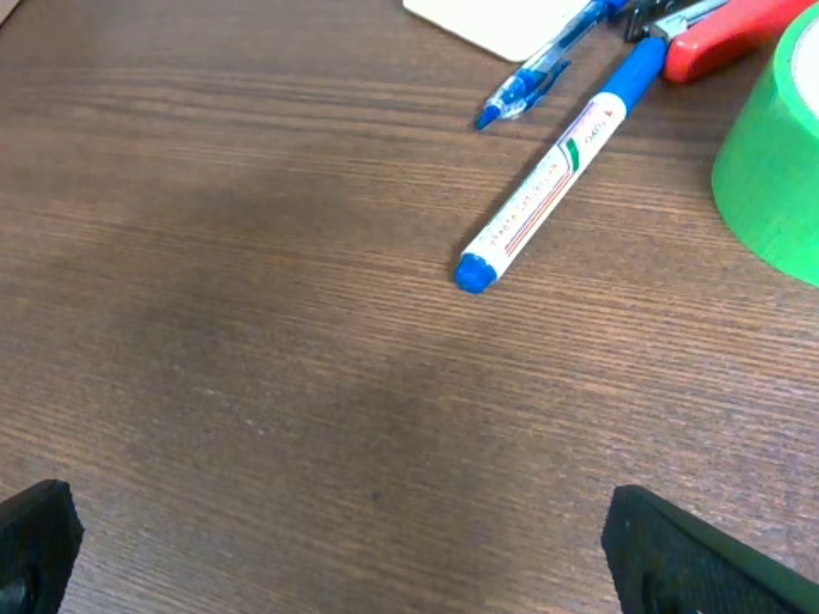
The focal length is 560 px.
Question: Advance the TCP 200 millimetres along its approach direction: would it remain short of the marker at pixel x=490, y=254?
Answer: No.

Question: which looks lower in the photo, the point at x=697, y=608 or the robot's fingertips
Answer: The point at x=697, y=608.

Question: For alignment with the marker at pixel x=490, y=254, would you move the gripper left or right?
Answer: Right.

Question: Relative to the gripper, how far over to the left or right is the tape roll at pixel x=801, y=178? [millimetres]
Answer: 137 millimetres right.

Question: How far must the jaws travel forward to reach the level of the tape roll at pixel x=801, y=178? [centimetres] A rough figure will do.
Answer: About 9 centimetres.

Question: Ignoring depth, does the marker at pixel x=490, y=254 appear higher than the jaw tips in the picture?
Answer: Yes.

